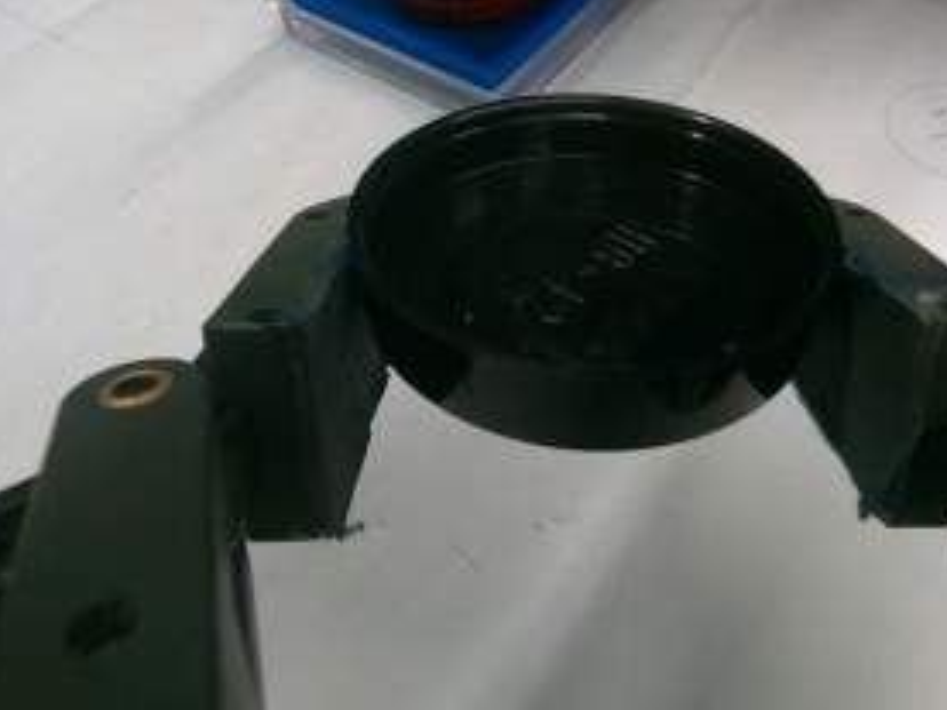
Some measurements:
Q1. Measure the width of the black round lid located at (591, 255) from the image. No need to be exact. Spell it out.
A1. six centimetres

Q2. Where along the depth axis is the black round lid located at (591, 255), counting from the camera? No need to be exact. Spell it out.
A2. eleven centimetres

